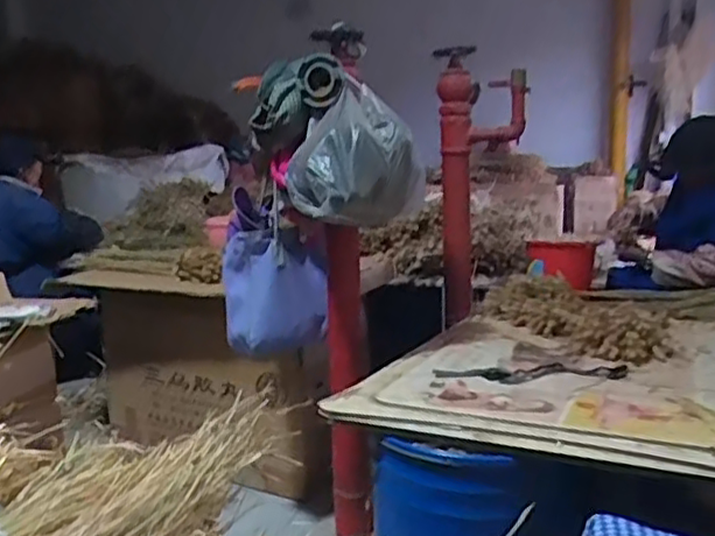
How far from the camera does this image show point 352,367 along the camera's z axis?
1.83m

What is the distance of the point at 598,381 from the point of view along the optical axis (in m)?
1.36

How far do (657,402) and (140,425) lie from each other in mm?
1496

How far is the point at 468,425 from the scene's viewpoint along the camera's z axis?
44.85 inches

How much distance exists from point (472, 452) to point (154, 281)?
1.26 m

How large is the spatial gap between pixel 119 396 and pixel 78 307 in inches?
24.60

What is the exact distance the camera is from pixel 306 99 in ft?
5.29

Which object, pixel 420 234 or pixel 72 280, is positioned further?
pixel 420 234

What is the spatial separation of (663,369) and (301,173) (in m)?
0.80

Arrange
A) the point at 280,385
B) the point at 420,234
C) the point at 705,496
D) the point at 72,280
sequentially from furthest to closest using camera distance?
the point at 420,234
the point at 72,280
the point at 280,385
the point at 705,496

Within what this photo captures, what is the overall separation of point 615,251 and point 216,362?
58.73 inches

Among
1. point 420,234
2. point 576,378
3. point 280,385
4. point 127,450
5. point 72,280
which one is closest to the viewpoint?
point 127,450

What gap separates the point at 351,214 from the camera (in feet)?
4.92

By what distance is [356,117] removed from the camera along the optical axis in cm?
149.4

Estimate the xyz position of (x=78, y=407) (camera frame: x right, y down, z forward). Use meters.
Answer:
(-1.045, 0.522, 2.694)

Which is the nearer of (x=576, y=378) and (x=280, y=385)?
(x=576, y=378)

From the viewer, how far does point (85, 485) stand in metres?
0.71

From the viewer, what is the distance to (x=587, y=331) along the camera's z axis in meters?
1.55

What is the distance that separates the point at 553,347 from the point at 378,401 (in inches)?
20.62

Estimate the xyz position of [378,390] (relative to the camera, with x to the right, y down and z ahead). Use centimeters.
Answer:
(3.7, 21.7, 128.9)

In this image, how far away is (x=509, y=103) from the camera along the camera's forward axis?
197.2cm

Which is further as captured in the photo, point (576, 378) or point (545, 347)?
point (545, 347)

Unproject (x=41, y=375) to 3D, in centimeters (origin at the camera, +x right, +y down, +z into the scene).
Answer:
(-75.6, 25.8, 171.5)
